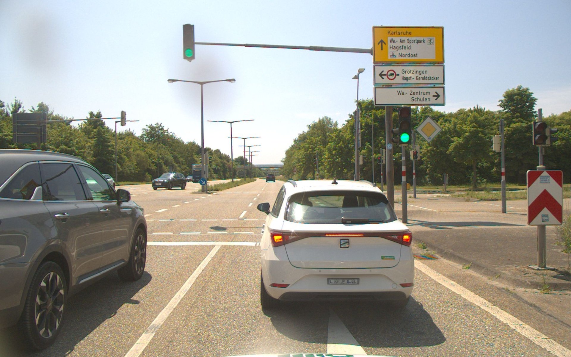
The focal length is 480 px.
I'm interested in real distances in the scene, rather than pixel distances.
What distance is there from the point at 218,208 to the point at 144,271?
14.4m

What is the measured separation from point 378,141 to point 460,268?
52.5m

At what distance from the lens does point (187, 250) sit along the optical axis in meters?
9.75

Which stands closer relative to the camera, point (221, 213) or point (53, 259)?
point (53, 259)

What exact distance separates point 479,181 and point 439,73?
44104mm

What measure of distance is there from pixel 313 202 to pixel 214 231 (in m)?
8.29

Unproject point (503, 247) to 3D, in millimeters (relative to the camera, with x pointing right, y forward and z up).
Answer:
(3998, 9024, -1285)

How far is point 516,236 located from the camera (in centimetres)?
1070

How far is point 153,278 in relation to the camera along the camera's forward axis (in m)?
7.12

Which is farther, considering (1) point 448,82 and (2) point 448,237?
(1) point 448,82

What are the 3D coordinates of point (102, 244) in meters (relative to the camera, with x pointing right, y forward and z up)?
(-2.12, 5.42, -0.74)

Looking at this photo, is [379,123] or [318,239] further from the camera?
[379,123]

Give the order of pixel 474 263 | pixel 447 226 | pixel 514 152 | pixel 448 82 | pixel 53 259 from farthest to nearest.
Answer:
pixel 514 152 → pixel 448 82 → pixel 447 226 → pixel 474 263 → pixel 53 259

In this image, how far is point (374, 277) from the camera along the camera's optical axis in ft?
15.5

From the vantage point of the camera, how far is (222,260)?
865 cm

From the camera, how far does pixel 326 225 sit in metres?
4.82

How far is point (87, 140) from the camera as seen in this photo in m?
73.5

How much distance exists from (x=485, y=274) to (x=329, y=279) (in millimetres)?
3712

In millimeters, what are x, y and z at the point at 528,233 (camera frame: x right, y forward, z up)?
(5615, 11295, -1305)

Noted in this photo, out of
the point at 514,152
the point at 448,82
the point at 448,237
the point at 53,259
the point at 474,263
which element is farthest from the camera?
the point at 514,152

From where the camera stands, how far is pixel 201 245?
34.0ft

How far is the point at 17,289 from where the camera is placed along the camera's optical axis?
366 cm

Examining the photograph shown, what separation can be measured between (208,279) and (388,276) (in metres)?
3.25
